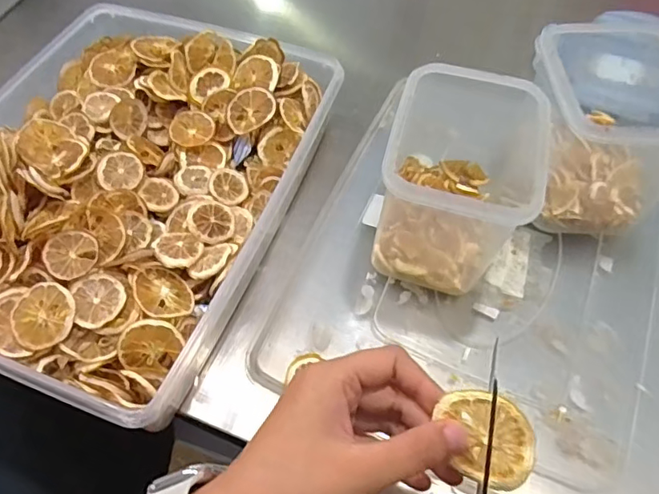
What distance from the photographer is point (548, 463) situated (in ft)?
1.19

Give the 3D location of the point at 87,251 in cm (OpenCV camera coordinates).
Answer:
(-17.6, 0.3, 36.4)

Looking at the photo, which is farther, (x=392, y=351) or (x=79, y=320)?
(x=79, y=320)

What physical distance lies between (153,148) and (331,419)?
304 mm

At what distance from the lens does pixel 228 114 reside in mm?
470

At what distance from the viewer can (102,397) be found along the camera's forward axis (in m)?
0.34

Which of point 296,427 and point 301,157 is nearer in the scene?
point 296,427

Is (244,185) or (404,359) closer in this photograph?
(404,359)

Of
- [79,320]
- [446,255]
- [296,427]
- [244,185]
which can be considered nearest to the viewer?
[296,427]

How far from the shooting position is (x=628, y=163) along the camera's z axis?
0.45 m

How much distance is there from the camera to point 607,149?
46.0 cm

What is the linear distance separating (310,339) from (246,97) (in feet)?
0.73

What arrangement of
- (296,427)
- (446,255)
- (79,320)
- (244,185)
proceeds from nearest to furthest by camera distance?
1. (296,427)
2. (79,320)
3. (446,255)
4. (244,185)

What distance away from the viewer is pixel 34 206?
40.9cm

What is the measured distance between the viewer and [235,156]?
1.557 ft

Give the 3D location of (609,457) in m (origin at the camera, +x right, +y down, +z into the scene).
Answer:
(0.174, 0.132, 0.367)

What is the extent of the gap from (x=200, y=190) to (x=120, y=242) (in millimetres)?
83

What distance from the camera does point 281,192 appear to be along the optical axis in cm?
40.0

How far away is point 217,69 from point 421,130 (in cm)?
20.3

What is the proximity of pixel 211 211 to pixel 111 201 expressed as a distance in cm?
8.0

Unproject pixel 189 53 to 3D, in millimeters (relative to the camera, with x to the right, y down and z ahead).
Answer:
(-135, -186, 486)

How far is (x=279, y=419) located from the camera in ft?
0.89

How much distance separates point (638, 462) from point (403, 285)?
0.592 ft
